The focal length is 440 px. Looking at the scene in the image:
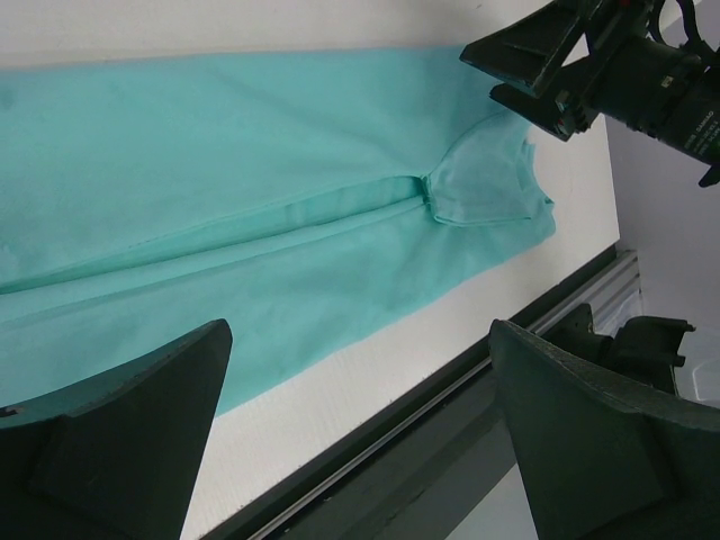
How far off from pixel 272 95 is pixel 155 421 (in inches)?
10.55

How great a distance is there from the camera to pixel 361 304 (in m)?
0.369

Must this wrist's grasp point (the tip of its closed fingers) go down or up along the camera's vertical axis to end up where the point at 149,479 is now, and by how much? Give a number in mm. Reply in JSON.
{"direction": "down", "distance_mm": 26}

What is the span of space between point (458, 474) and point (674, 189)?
0.564m

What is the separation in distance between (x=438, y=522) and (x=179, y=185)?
0.395 meters

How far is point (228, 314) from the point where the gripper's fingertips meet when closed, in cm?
17.2

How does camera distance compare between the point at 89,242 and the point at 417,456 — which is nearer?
the point at 89,242

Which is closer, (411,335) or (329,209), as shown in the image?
(329,209)

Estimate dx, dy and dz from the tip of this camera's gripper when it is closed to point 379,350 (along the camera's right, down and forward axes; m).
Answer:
(0.016, 0.048, 0.243)

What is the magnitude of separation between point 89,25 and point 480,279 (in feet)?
1.301

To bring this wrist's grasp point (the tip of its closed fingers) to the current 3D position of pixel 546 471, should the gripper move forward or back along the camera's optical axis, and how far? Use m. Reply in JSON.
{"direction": "back", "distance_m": 0.046}

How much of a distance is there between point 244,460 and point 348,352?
11.4cm

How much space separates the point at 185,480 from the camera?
0.112 m

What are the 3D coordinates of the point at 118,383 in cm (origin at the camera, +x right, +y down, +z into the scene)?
(-5.0, 2.2, 9.0)

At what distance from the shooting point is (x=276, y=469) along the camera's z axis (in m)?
0.331

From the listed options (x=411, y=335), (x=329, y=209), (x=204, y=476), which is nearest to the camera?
(x=204, y=476)

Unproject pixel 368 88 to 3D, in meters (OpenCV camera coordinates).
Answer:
(0.004, -0.156, 0.363)

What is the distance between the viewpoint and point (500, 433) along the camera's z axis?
50.5 centimetres

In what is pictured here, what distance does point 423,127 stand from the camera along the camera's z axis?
0.402 m

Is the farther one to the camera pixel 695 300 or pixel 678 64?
pixel 695 300

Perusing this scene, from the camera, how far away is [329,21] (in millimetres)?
345

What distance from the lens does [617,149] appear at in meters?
0.719

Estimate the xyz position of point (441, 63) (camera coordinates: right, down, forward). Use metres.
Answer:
(0.075, -0.205, 0.421)

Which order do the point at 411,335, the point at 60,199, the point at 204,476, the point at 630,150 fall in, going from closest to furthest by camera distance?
the point at 60,199, the point at 204,476, the point at 411,335, the point at 630,150

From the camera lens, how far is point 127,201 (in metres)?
0.258

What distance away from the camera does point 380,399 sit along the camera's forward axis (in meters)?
0.396

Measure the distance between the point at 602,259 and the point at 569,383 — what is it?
2.291 feet
